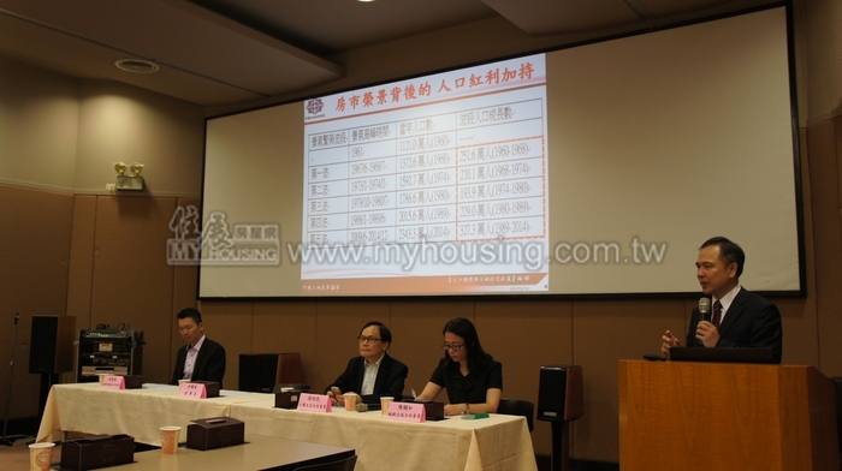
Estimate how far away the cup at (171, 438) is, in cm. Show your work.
Edges: (170, 426), (170, 454)
Physical span across the view: about 11.2 cm
Span in the image = 454 - 426 = 28 px
Focal length: about 690 px
Depth = focal length * physical span / span in the image = 690 * 11.2 / 28 = 276.0 cm
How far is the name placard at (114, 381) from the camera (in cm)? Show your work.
Edges: (100, 380), (124, 383)
Physical span across the view: about 18.3 cm
Span in the image = sqrt((124 - 100)^2 + (383 - 380)^2) = 24 px
Depth = focal length * physical span / span in the image = 690 * 18.3 / 24 = 526.1 cm
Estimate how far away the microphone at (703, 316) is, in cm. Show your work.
Edges: (703, 297), (702, 346)
Physical span across the view: about 21.2 cm
Span in the image = sqrt((703 - 702)^2 + (346 - 297)^2) = 49 px
Depth = focal length * physical span / span in the image = 690 * 21.2 / 49 = 298.5 cm
